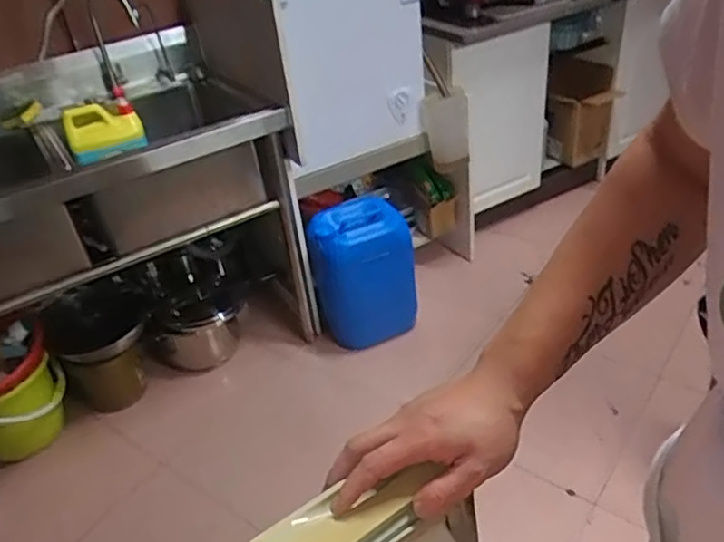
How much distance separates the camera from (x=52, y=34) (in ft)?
5.70

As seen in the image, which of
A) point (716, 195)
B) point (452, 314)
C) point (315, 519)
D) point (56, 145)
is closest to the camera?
point (716, 195)

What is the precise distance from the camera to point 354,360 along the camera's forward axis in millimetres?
1972

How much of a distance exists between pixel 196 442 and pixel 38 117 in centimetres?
100.1

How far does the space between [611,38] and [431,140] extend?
88.5 cm

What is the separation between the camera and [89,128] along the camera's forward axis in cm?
171.5

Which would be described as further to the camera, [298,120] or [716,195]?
[298,120]

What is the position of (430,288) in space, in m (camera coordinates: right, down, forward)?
(0.229, 0.059, 2.091)

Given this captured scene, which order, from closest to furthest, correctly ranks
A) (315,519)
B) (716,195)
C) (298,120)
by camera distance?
(716,195)
(315,519)
(298,120)

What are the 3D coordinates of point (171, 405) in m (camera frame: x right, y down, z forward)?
(-0.566, 0.401, 1.863)

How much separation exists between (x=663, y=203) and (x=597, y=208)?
0.05m

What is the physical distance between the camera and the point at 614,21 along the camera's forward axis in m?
2.29

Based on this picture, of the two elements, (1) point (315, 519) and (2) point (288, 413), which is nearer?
(1) point (315, 519)

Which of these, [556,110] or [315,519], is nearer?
[315,519]

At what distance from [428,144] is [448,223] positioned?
28.9 cm

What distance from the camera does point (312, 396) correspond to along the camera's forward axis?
1878 millimetres

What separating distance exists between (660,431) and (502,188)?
1004 mm

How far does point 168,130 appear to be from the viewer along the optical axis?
6.505 ft

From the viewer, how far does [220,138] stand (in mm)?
1506

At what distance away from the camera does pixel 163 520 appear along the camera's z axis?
1.60m

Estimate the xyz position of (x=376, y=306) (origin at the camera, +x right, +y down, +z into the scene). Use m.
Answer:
(0.042, 0.108, 1.880)

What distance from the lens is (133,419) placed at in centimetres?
182.5

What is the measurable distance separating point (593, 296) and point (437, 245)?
1686 mm
